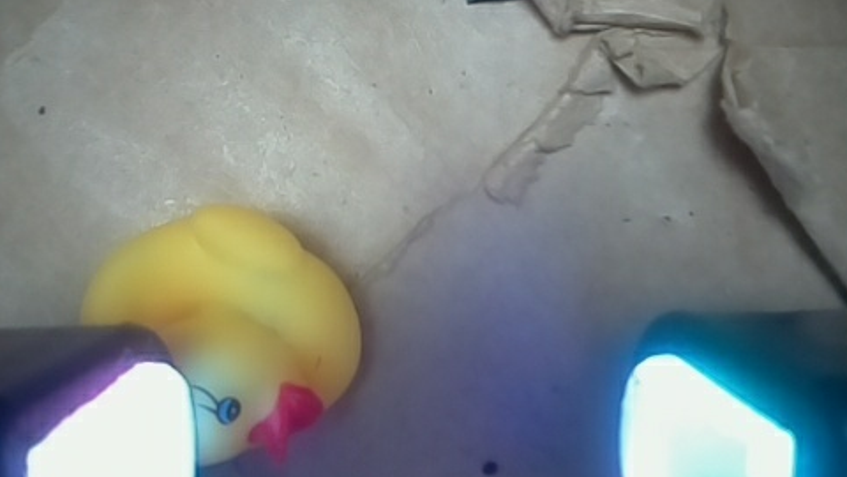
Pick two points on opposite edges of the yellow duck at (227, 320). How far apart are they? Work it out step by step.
Physical size ≈ 3.4 cm
Edge pixels: (152, 230), (313, 422)
Apparent size = √((313 − 152)² + (422 − 230)²) = 251 px
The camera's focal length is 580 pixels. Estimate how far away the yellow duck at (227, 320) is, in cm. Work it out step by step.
Depth = focal length × physical size / apparent size = 580 × 3.4 / 251 = 7.9 cm
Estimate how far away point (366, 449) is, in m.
0.08
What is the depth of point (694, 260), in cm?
8.4
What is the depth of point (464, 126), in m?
0.09
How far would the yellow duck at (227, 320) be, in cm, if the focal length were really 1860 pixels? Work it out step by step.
Depth = focal length × physical size / apparent size = 1860 × 3.4 / 251 = 25.2 cm
